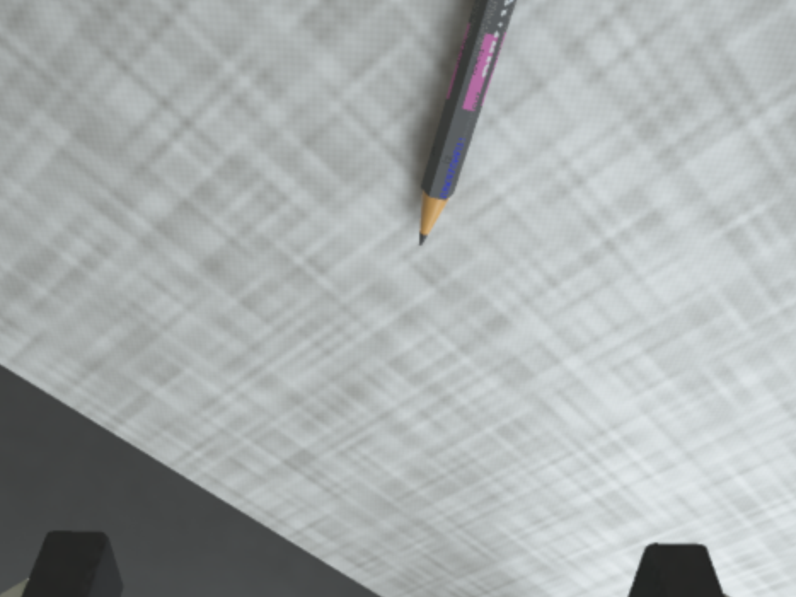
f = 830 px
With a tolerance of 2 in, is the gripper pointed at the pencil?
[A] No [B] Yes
[B] Yes
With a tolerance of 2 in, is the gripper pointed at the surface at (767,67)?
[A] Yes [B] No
[B] No
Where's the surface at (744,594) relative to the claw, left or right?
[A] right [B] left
[A] right
